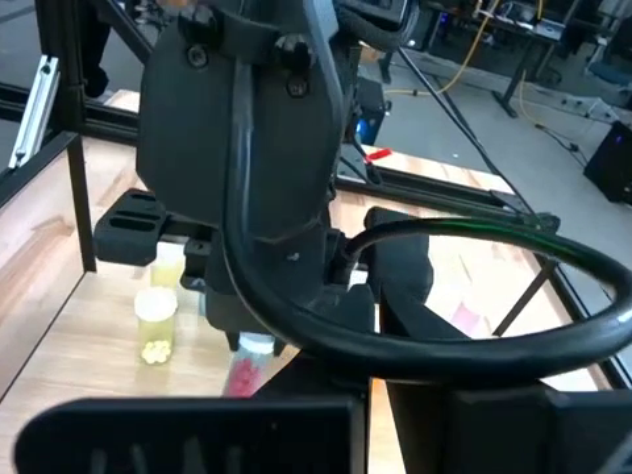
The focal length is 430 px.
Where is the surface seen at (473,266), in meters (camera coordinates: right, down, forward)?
(0.224, 0.042, 0.597)

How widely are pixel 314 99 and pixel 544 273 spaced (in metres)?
0.342

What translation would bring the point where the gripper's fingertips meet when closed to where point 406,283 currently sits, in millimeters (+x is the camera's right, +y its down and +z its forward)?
(33, 8, 124)

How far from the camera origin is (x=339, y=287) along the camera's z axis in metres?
0.186

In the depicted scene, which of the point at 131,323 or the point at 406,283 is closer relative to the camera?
the point at 406,283

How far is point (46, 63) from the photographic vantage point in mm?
563

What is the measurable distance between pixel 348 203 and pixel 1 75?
251.2cm

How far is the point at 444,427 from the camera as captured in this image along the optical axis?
2.38 inches

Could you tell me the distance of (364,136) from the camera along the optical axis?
202.2 centimetres

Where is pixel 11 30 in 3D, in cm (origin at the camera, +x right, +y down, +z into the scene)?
(-193.9, -131.6, 281.5)

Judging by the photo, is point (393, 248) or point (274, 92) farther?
point (393, 248)

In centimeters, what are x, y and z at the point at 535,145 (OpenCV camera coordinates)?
(181.6, -75.7, 342.4)

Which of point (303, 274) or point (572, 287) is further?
point (572, 287)

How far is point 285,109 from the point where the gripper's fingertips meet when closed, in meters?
0.059

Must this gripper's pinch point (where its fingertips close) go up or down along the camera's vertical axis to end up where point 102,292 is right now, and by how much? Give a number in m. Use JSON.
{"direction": "down", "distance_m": 0.030}

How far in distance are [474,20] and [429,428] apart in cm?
413.7

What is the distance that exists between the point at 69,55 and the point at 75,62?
0.010 meters

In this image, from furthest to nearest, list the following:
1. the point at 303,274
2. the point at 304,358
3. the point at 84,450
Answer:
the point at 303,274 > the point at 304,358 > the point at 84,450

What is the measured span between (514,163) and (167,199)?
3276 mm

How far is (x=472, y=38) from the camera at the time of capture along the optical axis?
3.834 metres

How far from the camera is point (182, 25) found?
0.363 ft

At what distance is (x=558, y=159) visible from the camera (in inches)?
129.75

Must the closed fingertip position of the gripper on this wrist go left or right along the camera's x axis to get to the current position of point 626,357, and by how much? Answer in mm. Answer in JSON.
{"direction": "right", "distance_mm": 357}

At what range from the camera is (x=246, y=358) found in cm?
28.3

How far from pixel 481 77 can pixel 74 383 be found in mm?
4421

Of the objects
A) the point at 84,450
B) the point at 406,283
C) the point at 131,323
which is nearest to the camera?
the point at 84,450

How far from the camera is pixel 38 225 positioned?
1.032ft
